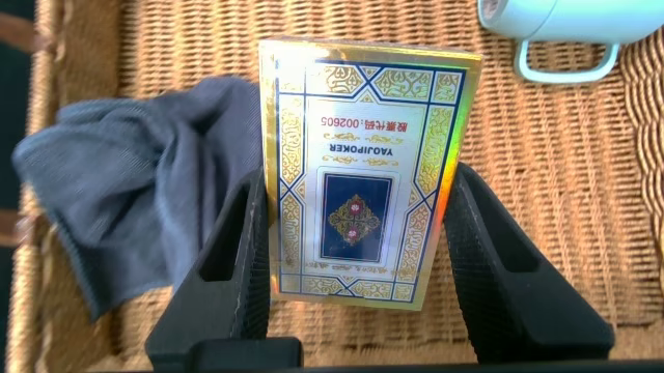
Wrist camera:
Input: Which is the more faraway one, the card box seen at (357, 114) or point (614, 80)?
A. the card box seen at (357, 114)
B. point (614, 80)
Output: B
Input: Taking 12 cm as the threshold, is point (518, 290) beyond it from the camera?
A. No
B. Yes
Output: A
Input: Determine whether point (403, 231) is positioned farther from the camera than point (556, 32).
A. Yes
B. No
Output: B
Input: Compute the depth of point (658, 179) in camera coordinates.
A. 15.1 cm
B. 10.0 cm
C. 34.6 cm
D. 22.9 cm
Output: D
